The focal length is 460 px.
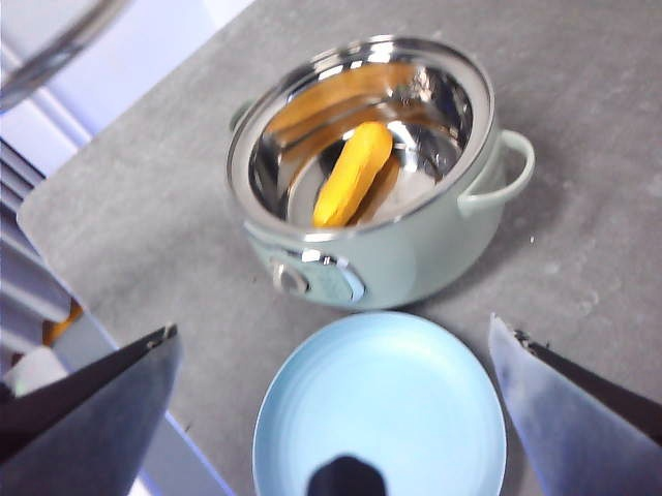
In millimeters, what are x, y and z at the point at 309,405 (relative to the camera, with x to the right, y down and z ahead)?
(-26, 141, 414)

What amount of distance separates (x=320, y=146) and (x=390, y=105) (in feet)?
0.283

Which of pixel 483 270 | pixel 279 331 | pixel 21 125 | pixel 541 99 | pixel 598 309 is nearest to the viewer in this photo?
pixel 598 309

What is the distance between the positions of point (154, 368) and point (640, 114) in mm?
537

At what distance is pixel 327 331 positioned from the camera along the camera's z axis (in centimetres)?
43.1

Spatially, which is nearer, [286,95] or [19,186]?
[286,95]

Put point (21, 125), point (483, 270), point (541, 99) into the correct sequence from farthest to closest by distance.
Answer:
1. point (21, 125)
2. point (541, 99)
3. point (483, 270)

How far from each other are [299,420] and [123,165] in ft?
1.723

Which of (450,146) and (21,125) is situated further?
(21,125)

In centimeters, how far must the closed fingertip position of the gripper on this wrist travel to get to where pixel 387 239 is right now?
21.5

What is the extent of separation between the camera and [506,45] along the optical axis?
1.985 ft

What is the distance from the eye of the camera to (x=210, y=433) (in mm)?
435

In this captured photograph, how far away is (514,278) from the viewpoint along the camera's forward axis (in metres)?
0.425

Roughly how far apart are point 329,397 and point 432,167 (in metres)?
0.252

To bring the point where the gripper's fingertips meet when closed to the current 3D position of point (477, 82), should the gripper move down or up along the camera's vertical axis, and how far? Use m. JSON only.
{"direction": "up", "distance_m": 0.161}

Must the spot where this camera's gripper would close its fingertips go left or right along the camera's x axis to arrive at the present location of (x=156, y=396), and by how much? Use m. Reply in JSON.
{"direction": "left", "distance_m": 0.044}

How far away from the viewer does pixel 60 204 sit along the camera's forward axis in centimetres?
73.1

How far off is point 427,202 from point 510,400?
225 millimetres

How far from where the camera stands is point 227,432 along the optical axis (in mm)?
431

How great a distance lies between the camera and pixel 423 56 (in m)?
0.420

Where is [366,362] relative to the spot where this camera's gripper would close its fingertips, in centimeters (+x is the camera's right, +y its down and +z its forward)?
(2.5, 7.8, 28.6)

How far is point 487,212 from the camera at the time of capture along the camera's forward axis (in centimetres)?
38.2

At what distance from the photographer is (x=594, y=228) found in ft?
1.402

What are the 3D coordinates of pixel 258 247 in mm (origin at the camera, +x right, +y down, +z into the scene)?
(-71, 1, 405)

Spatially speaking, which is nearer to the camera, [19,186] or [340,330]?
[340,330]

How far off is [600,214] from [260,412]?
0.357 meters

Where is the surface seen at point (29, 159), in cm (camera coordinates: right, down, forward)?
(-96.2, -27.1, 145.4)
